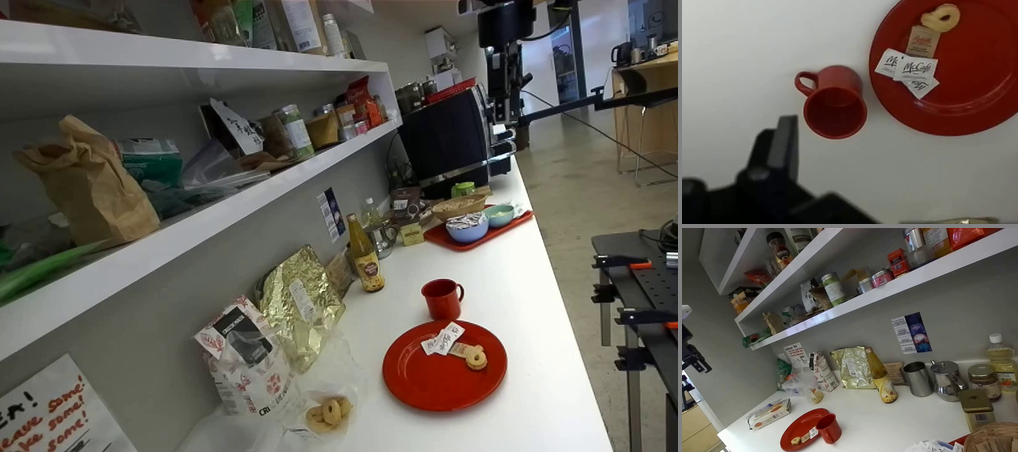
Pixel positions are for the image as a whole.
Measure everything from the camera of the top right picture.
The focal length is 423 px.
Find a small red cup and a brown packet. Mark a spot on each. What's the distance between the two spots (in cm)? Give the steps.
Small red cup: pixel (834, 110), depth ≈ 68.2 cm
Brown packet: pixel (923, 42), depth ≈ 62.3 cm
Offset across the image ≈ 16.7 cm
Depth offset = 68.2 - 62.3 = 5.9 cm
Total distance = √(offset across the image² + depth offset²) = √(16.7² + 5.9²) = 17.7 cm
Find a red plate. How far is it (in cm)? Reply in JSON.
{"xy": [991, 61], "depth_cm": 63.3}
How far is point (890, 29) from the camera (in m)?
0.613
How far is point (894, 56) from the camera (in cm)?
63.1
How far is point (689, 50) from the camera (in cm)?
66.3
